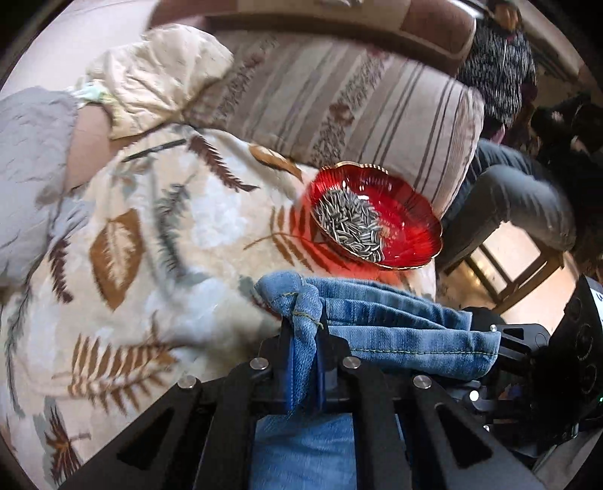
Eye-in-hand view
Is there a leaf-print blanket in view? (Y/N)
Y

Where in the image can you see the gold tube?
no gold tube in view

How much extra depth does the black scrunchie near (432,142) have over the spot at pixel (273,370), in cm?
not in the image

